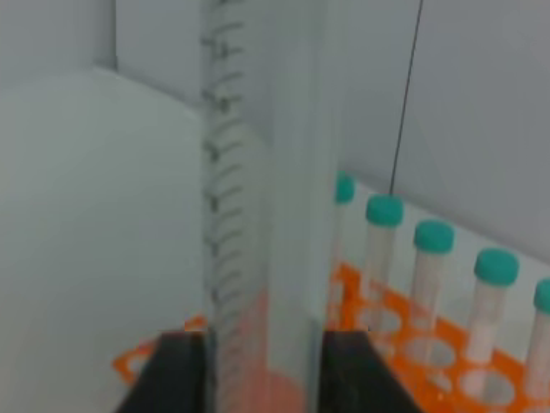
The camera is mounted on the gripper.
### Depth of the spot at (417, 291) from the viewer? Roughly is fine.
52 cm

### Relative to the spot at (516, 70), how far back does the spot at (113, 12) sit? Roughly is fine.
34 cm

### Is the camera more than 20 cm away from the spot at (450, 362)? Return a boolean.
true

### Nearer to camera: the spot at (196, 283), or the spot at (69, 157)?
the spot at (196, 283)

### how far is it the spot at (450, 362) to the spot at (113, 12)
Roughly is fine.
67 cm

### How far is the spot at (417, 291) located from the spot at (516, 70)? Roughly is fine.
25 cm

